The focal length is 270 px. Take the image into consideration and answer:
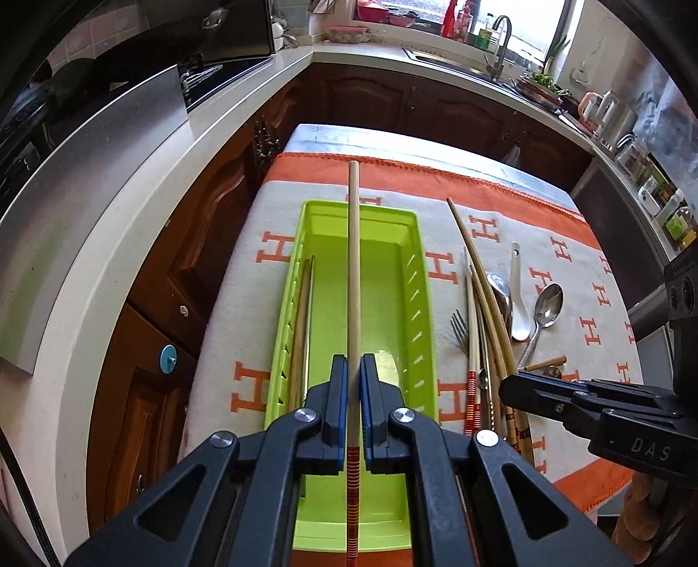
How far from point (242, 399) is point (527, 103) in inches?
42.91

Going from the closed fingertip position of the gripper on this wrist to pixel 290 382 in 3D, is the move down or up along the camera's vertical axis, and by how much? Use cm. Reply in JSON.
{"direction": "down", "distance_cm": 3.5}

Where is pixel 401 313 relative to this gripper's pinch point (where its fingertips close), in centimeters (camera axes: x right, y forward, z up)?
(5.2, 12.3, 1.8)

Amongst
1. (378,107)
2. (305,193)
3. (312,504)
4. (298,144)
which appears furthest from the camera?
(378,107)

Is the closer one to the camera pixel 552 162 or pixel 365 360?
pixel 365 360

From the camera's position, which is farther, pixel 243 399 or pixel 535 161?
pixel 535 161

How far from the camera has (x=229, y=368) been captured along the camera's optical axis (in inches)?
8.34

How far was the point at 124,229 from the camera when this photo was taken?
0.158 metres

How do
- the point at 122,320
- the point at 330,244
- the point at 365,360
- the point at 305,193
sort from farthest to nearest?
the point at 305,193, the point at 330,244, the point at 122,320, the point at 365,360

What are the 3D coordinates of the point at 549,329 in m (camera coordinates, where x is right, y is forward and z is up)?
(0.253, 0.265, -0.041)

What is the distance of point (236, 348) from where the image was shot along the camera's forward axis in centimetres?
22.1

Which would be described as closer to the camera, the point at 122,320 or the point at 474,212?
the point at 122,320

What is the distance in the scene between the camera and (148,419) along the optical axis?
8.85 inches

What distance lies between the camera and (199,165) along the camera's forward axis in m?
0.243

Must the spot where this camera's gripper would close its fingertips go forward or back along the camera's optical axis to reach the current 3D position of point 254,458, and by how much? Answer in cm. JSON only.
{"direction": "back", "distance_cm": 6.6}

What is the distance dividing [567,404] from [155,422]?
38.6cm

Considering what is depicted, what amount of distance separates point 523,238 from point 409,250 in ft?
0.727

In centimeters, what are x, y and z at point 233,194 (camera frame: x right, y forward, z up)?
(-19.3, 40.2, 17.3)

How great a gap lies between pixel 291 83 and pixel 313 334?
0.634 metres

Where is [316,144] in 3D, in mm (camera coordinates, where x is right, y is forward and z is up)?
(-52, 402, 258)

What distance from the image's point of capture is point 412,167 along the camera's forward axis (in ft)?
1.258

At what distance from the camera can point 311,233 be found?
0.284m

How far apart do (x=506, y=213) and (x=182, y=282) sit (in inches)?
19.15

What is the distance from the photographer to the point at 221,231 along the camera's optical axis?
0.387 metres

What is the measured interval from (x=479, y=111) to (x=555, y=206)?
1.567ft

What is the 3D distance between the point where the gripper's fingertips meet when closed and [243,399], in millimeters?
122

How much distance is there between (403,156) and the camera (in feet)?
1.329
